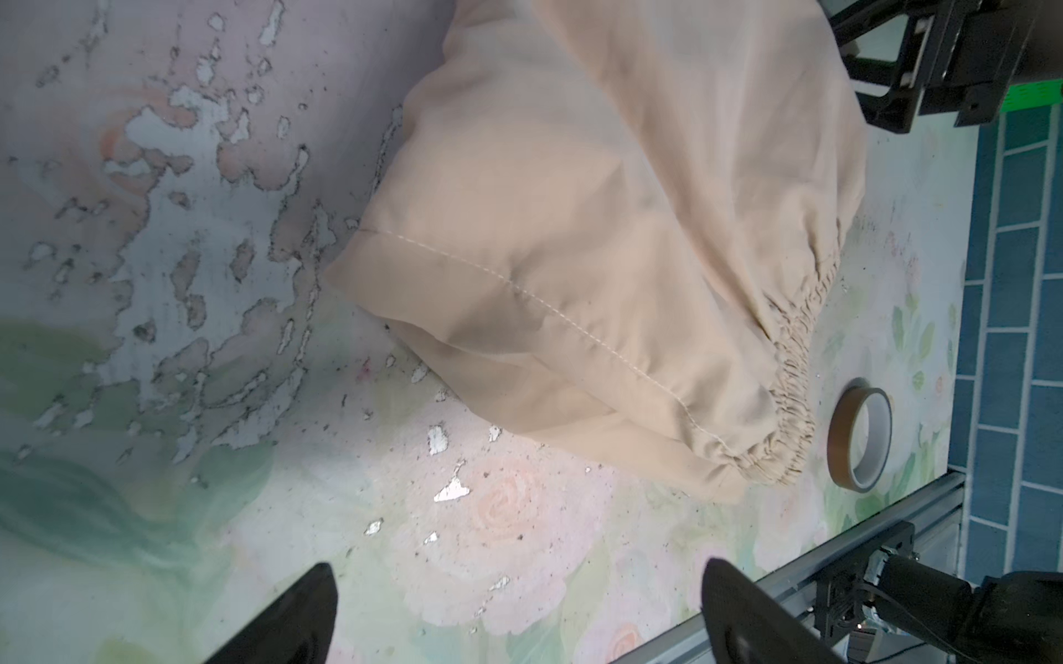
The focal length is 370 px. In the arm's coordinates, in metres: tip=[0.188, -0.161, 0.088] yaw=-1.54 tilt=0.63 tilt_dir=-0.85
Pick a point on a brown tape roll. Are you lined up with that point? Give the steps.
Brown tape roll: pixel (854, 476)
Where the gripper would land if lowered straight down: (425, 469)
Offset right in the picture ≈ 0.414 m
Offset up in the picture ≈ -0.078 m
Picture right, in the arm's axes = (cos(yaw), sin(yaw)) = (cos(-1.54), sin(-1.54)) = (0.031, -1.000)
Picture up, in the arm's axes = (-sin(yaw), cos(yaw)) = (1.000, 0.031)
Move = offset right × picture right + offset up × picture up = 0.414 × (0.031, -1.000) + (-0.078) × (1.000, 0.031) = (-0.065, -0.416) m
Goal = tip + move = (0.188, -0.161) + (-0.065, -0.416) = (0.123, -0.577) m
Distance to move = √((-0.065)² + (-0.416)²) = 0.421 m
Lined up (within 0.02 m)? 0.421 ≥ 0.02, so no
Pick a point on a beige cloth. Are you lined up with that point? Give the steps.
Beige cloth: pixel (595, 245)
Where the gripper would land if lowered straight down: (425, 469)
Offset right in the picture ≈ 0.041 m
Offset up in the picture ≈ 0.083 m
Picture right, in the arm's axes = (cos(yaw), sin(yaw)) = (cos(-1.54), sin(-1.54)) = (0.031, -1.000)
Picture up, in the arm's axes = (-sin(yaw), cos(yaw)) = (1.000, 0.031)
Move = offset right × picture right + offset up × picture up = 0.041 × (0.031, -1.000) + 0.083 × (1.000, 0.031) = (0.084, -0.038) m
Goal = tip + move = (0.188, -0.161) + (0.084, -0.038) = (0.272, -0.199) m
Distance to move = √(0.084² + (-0.038)²) = 0.092 m
Lined up (within 0.02 m)? 0.092 ≥ 0.02, so no
